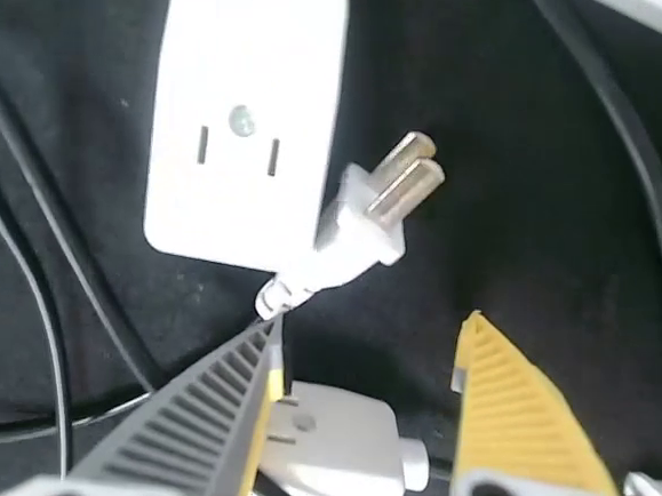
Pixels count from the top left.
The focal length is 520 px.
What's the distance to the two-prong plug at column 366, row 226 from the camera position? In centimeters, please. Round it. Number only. 10
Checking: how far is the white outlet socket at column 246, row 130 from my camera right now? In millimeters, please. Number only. 85
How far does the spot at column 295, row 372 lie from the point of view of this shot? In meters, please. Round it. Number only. 0.13
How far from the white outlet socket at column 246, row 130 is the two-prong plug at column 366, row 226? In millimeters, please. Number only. 28
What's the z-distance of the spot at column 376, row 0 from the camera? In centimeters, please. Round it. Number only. 10
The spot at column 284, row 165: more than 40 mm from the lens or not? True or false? True.
